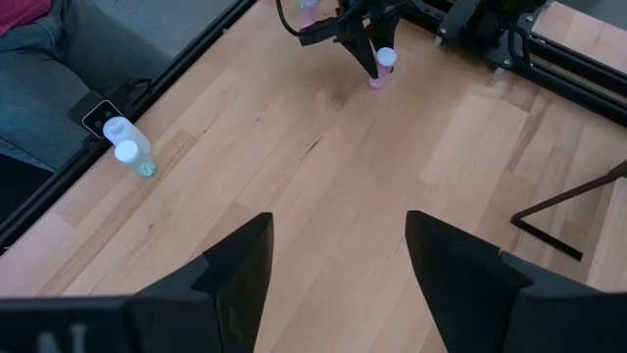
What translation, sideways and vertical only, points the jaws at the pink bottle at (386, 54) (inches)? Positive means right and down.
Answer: [+3.4, -2.2]
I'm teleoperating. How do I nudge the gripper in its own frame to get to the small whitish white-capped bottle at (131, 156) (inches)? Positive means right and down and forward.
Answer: [-8.9, +2.1, +10.0]
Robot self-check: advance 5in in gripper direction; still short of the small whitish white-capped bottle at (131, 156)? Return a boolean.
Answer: True
